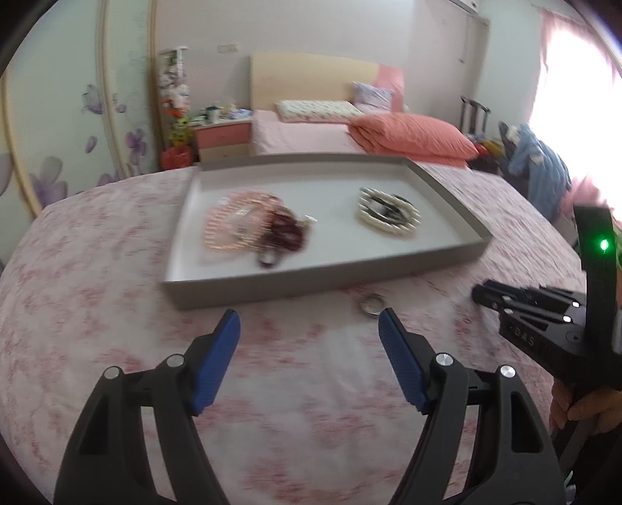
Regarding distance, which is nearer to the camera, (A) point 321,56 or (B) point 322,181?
(B) point 322,181

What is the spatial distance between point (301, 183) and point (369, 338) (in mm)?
223

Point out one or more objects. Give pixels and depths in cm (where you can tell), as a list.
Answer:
- floral cloth (117, 311): 15.5 cm
- ring (372, 303)
- tray (311, 282): 17.6 cm

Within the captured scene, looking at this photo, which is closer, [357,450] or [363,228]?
[357,450]

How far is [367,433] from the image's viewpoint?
11.4 centimetres

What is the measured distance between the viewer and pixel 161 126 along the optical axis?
1.67 meters

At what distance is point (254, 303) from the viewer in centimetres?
18.0

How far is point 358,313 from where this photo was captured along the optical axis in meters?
0.18

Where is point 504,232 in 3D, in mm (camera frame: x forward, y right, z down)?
(289, 313, -35)

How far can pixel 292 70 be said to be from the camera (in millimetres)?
1625

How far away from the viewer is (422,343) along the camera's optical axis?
0.268ft

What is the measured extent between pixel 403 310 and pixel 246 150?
1.93m

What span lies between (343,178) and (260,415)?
30.9 centimetres

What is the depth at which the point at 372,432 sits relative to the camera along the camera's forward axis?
11.5 cm

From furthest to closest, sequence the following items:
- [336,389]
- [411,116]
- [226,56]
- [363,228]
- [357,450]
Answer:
[226,56] → [411,116] → [363,228] → [336,389] → [357,450]

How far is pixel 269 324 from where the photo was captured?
0.17 meters

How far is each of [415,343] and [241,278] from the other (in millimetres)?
114

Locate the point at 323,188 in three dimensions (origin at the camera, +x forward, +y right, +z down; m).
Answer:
(0.308, 0.018, -0.086)
